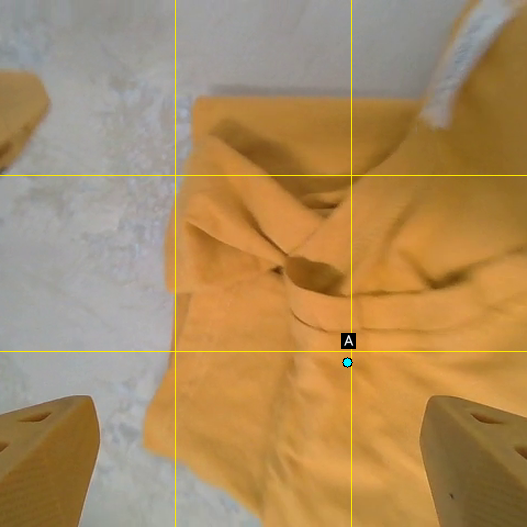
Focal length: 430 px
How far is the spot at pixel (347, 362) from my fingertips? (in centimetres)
11.6 cm.

